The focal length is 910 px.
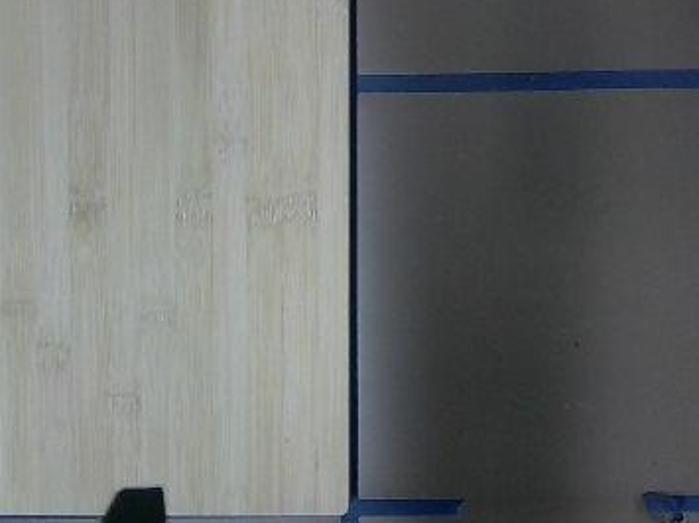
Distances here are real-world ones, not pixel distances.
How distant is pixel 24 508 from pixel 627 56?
41.1 cm

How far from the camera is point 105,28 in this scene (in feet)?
1.56

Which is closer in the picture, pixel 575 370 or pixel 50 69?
pixel 50 69

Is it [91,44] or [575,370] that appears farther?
[575,370]

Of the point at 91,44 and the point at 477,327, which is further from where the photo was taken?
the point at 477,327

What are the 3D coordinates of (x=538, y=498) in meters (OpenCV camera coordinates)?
(0.106, 0.132, 0.523)

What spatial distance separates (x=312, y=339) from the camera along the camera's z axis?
502mm

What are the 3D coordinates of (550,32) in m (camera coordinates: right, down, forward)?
(0.108, -0.123, 0.481)

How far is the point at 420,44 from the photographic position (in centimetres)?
48.3

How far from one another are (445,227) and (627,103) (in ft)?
0.39

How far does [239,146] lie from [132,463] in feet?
0.60

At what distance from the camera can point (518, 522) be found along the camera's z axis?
0.53 metres

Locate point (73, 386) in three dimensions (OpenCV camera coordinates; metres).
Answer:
(-0.150, 0.067, 0.506)

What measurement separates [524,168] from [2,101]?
0.28 m

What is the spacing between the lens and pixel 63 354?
1.653 ft

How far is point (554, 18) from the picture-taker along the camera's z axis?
479mm

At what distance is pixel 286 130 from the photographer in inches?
19.05

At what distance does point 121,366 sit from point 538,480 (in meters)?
0.24

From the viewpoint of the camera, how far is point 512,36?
0.48 m

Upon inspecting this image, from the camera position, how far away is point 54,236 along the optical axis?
1.620 ft

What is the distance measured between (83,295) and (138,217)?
52mm
